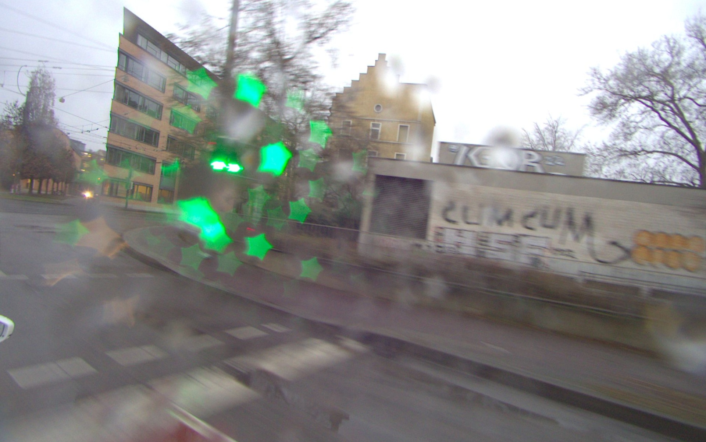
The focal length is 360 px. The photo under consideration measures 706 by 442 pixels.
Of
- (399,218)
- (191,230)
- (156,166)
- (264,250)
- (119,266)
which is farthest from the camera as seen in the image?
(156,166)

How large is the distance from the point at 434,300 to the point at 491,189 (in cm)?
1177

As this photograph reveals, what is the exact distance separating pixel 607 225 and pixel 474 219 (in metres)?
5.84

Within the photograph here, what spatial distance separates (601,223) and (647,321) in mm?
12394

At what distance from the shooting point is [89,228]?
1538cm

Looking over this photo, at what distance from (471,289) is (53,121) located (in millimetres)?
55611

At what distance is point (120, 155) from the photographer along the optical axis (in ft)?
140

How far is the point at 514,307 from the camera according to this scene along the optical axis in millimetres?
6991

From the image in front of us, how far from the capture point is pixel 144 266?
28.5 ft

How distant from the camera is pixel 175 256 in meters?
9.95

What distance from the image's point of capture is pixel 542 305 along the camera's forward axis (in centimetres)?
680

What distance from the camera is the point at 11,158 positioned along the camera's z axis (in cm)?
4191

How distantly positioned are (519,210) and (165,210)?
48.2 metres

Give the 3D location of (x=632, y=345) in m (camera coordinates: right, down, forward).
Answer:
(4.81, 1.90, 6.27)

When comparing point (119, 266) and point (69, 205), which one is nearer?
point (119, 266)

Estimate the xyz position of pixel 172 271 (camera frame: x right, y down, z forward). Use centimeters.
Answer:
(-438, 93, 873)

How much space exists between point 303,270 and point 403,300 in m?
2.73

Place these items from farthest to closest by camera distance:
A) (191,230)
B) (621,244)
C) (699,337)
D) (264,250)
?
(621,244), (191,230), (264,250), (699,337)

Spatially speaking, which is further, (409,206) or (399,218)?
(399,218)

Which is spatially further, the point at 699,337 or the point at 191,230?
the point at 191,230

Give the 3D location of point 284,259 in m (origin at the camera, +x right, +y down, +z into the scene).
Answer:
(-1.84, 0.71, 9.49)

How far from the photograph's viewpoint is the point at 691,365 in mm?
5753

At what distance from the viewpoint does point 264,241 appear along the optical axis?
10458 millimetres
